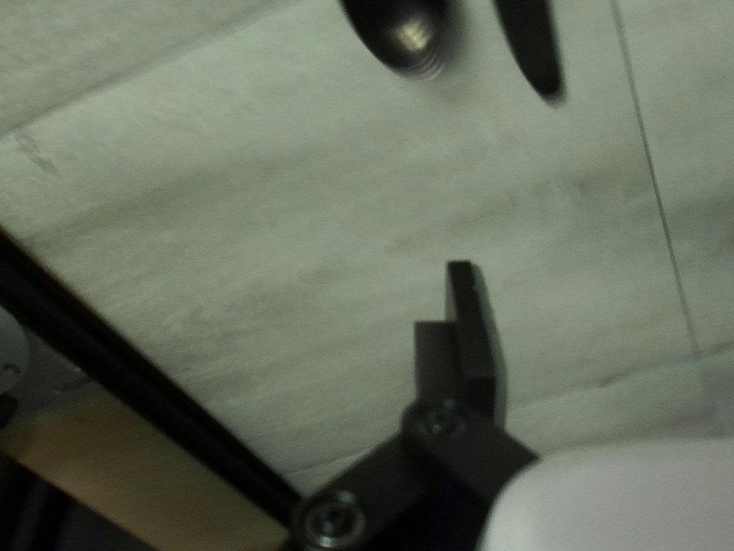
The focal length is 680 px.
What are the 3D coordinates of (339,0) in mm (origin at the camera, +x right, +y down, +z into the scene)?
(-10, -104, 262)

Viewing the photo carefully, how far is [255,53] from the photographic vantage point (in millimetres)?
289

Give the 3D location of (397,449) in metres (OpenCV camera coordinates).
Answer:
(0.005, 0.028, 0.110)

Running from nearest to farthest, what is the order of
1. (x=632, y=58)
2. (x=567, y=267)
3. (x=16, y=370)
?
(x=632, y=58) < (x=567, y=267) < (x=16, y=370)

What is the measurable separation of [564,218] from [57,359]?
0.306 metres

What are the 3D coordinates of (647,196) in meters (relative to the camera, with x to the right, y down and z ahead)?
(0.140, -0.040, 0.337)

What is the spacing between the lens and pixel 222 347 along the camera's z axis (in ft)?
1.372

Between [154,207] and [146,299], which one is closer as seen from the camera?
[154,207]

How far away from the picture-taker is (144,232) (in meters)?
0.357

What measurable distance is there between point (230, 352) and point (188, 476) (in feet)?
0.490

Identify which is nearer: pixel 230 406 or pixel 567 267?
pixel 567 267

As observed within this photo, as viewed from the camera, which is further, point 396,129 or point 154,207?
point 154,207

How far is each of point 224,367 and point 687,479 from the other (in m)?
0.376

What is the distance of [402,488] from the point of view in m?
0.103

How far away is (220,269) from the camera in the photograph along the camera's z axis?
1.225 ft

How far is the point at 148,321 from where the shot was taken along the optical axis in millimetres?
403

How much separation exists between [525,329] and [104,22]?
10.62 inches

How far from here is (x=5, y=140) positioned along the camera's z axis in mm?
320

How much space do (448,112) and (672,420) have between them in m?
0.297

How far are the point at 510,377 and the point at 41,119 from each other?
0.299m

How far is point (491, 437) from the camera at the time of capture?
0.341 ft

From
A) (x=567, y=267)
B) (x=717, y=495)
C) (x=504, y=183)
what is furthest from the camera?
(x=567, y=267)

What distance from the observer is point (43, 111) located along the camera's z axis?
0.310m
